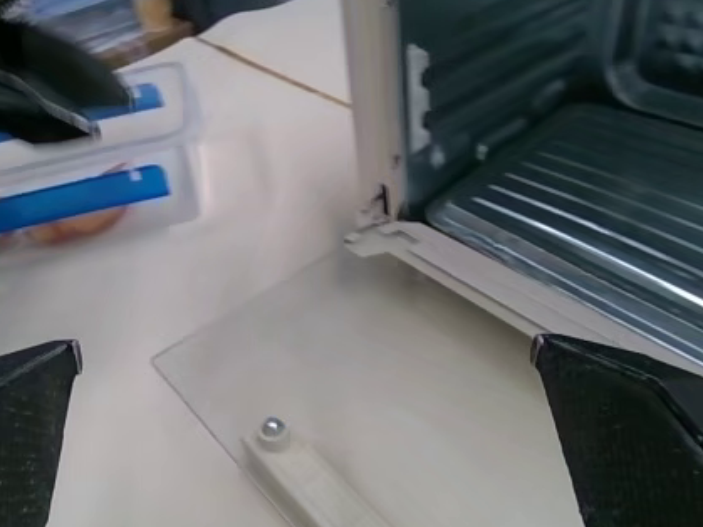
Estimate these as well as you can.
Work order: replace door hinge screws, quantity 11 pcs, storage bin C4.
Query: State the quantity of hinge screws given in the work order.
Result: 11 pcs
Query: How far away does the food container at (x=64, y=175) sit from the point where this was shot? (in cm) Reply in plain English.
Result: Around 39.0 centimetres.
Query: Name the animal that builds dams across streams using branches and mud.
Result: The beaver
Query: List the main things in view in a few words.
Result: Open oven, clear containers, white surface, black gripper fingers
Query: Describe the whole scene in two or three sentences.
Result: A small oven with a dark, ribbed interior stands on a white surface with its clear door folded down. To the left are stacked clear containers with blue strips, the lower one holding something orange-brown. Black gripper fingers show at the lower edges of the view.
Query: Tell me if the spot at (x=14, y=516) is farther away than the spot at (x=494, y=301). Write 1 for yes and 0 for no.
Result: 0
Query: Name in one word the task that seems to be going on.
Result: Cooking
